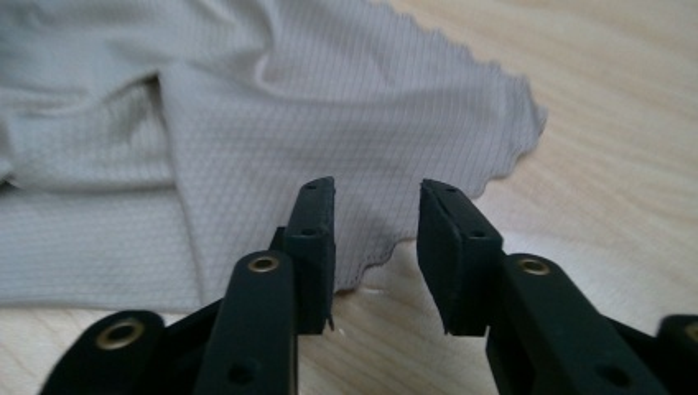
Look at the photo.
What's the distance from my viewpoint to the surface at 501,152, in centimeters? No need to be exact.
Its depth is about 13cm.
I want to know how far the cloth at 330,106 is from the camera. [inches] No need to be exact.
5in, roughly.
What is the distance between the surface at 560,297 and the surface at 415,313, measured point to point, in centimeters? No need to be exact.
Best guess: 6cm.
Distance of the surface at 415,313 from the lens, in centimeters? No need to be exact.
About 11cm from the camera.
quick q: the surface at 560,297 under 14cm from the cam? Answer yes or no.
yes
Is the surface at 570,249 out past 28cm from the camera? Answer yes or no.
no
